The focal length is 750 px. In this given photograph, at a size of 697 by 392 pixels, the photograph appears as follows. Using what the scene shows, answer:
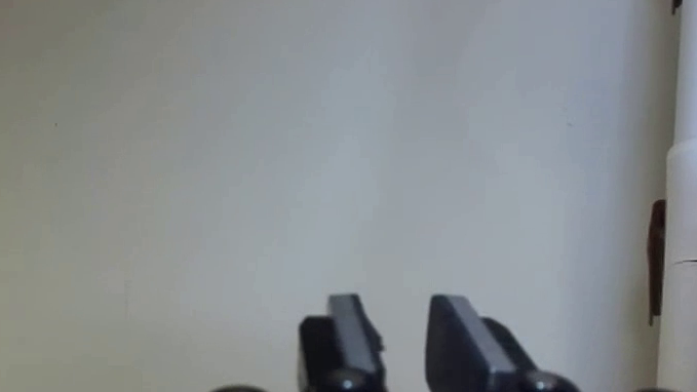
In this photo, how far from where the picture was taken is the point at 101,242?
0.777m

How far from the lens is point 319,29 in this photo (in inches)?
33.25

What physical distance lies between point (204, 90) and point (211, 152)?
86 mm

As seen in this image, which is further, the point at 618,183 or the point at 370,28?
the point at 370,28

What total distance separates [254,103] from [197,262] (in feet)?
0.628

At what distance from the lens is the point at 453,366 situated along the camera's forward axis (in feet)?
0.527

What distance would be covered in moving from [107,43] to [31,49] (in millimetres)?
118

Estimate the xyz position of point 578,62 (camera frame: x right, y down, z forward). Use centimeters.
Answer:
(20.6, -12.0, 72.9)

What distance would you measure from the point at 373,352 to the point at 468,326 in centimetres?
2.4

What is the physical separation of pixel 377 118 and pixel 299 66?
11.8 cm

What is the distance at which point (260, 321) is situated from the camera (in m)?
0.685

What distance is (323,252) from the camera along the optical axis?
70.6 cm

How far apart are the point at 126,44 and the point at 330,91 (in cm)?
28.4

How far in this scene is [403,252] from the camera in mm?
691

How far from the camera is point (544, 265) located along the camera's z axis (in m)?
0.649

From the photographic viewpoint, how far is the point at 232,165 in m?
0.783

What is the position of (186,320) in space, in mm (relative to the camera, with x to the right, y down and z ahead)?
(-156, 120, 705)

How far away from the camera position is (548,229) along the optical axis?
661 mm

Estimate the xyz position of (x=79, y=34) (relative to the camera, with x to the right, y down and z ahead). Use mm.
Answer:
(-341, -206, 944)

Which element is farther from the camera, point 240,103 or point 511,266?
point 240,103
